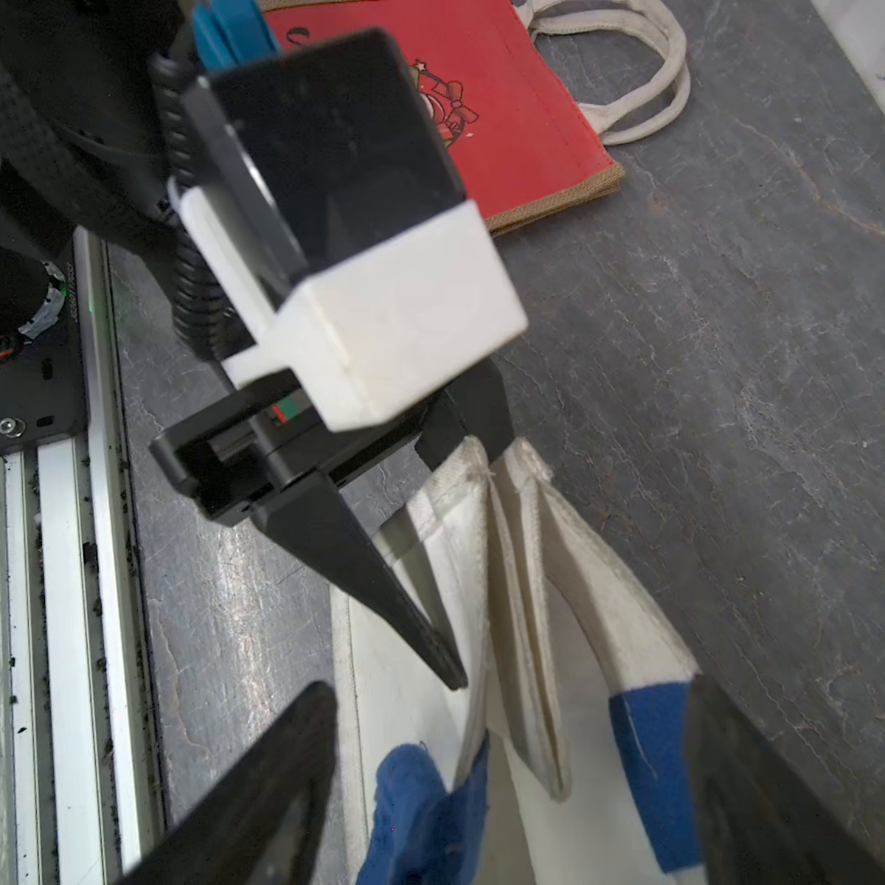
**by how far is the red Santa-print bag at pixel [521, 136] above or below the gripper axis in the wrist cam image
a: 10.6 cm up b: 10.6 cm down**
a: 10.6 cm up

**I'm aiming for the red Santa-print bag: left or right from here?
a: right b: left**
a: right

**Report the distance the red Santa-print bag lies ahead of the fingertips along the gripper's heading.
a: 62.8 cm b: 41.1 cm**
b: 41.1 cm

